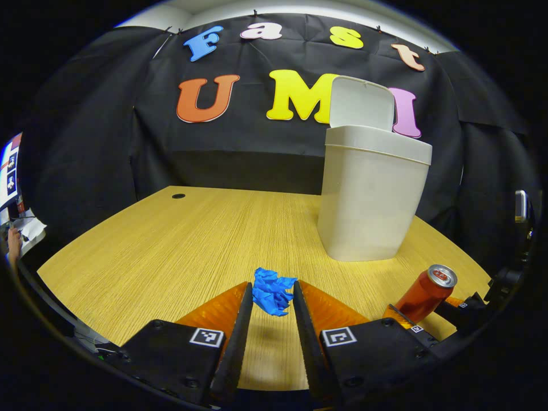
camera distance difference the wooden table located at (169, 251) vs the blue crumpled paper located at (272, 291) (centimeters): 16.5
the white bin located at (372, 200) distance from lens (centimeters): 26.1
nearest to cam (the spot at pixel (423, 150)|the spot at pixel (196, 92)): spot at pixel (423, 150)
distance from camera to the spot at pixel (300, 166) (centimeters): 72.0
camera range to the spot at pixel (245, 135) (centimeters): 68.7
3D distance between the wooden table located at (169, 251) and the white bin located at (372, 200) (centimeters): 37.4
